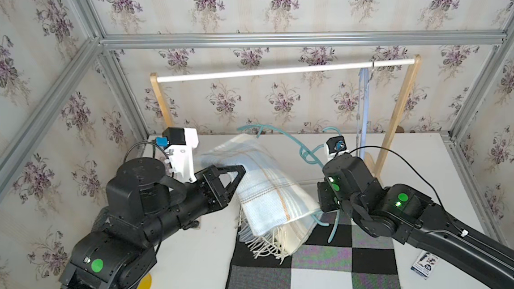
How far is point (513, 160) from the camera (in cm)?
99.1
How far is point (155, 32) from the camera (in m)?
0.98
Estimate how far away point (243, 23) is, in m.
0.96
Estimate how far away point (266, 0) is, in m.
0.91
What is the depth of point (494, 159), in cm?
106.7
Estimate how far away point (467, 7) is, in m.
0.92
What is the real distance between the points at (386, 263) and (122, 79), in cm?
99.2
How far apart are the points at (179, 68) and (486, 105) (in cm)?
103.4
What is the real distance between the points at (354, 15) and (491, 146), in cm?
61.5
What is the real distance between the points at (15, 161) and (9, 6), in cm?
32.5
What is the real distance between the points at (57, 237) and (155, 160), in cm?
59.6
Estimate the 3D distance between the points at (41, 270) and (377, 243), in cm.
85.2
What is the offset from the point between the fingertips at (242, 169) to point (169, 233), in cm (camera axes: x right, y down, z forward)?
-8.5, 8.8, -12.3
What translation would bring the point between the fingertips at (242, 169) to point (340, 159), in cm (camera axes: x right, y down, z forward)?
17.2, -1.7, -2.7
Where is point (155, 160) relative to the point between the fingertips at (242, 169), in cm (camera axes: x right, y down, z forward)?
-9.0, -1.5, -16.0
